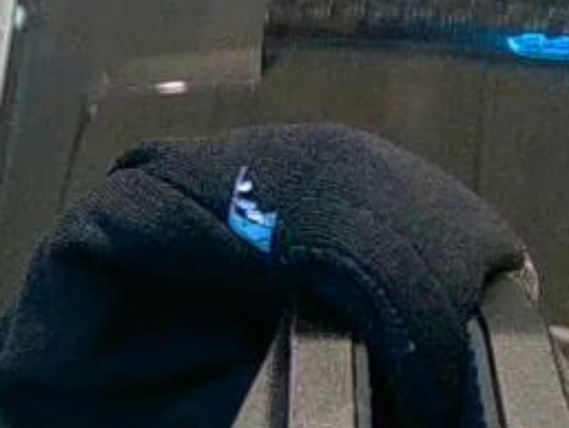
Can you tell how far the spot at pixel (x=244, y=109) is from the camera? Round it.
14 inches
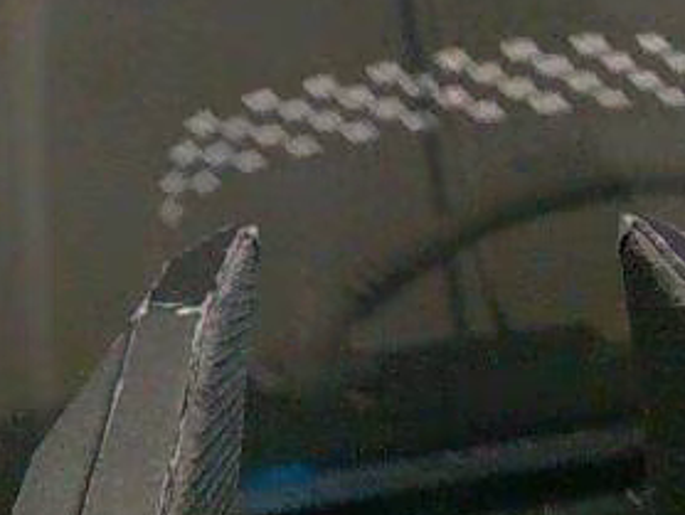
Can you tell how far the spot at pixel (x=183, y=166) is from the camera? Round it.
11 inches
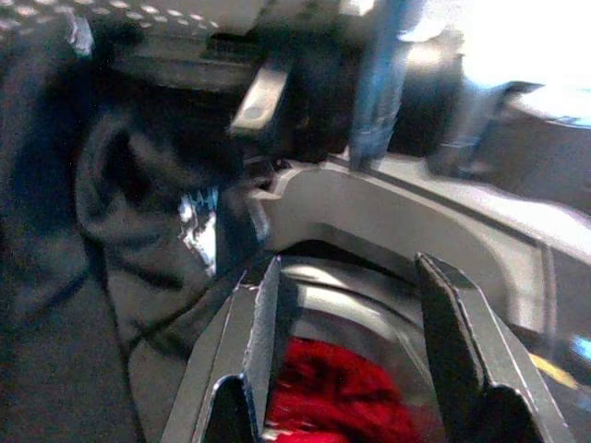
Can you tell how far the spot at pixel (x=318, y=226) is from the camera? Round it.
16 inches
